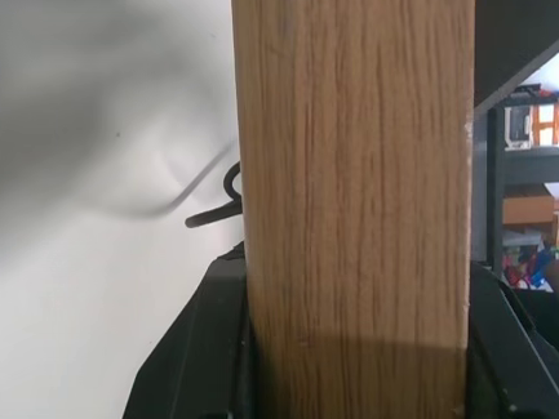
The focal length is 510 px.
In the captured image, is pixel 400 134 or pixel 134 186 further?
pixel 134 186

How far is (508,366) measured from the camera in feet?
0.199

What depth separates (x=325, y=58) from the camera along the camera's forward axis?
6.3cm

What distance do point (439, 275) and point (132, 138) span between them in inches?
7.39

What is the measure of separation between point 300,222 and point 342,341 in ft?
0.054

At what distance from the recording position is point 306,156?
0.065 meters

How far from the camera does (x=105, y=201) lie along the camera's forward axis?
0.687 ft

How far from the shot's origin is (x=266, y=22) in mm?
64

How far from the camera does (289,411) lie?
6.8cm

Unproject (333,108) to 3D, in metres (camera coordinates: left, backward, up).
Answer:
(-0.007, -0.064, 0.013)

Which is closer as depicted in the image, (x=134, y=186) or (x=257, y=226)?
(x=257, y=226)

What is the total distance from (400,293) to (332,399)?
0.055 ft

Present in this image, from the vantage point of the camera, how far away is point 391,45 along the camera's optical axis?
0.062 meters

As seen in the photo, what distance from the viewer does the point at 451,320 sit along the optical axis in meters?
0.063

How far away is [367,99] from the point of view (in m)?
0.063

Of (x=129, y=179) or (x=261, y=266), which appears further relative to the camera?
(x=129, y=179)

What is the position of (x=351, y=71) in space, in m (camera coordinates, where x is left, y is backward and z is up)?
(-0.009, -0.063, 0.017)

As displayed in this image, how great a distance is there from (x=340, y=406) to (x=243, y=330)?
0.016 m

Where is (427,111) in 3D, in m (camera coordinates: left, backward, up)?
(-0.018, -0.062, 0.012)

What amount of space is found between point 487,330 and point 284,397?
0.094 ft
